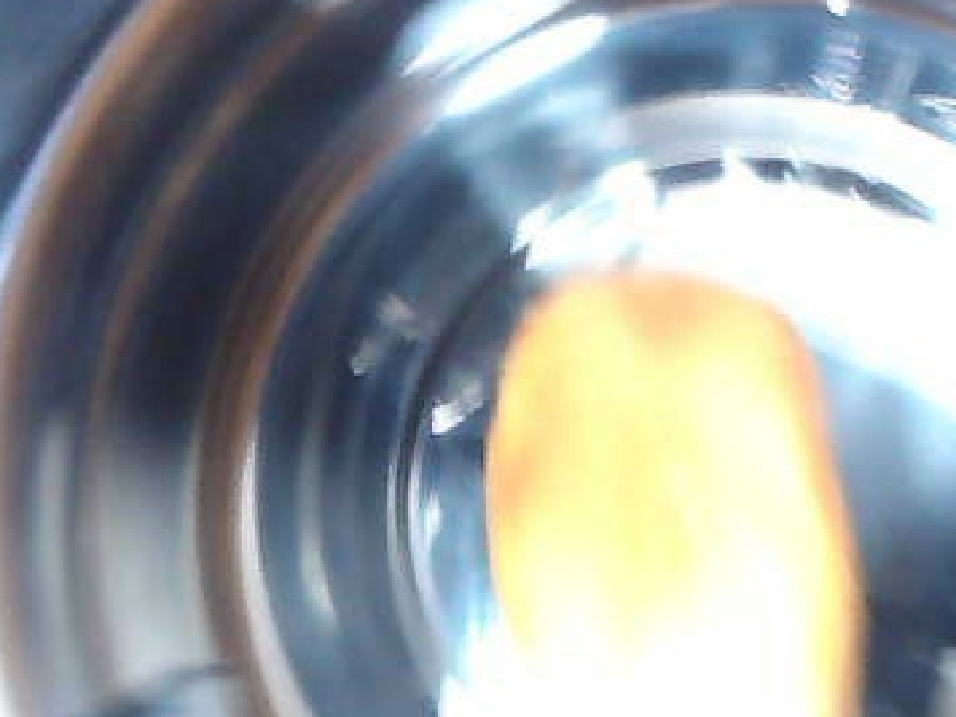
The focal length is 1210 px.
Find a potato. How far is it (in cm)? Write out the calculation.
Pixel: (672, 538)
Endpoints: (499, 597), (855, 548)
Span in the image = √((855 − 499)² + (597 − 548)²) = 359 px
Real span ≈ 5.1 cm
Depth = focal length × real span ÷ span in the image = 1210 × 5.1 ÷ 359 = 17.2 cm
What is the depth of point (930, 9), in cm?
20.2
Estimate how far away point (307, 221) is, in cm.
20.9
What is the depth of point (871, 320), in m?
0.228
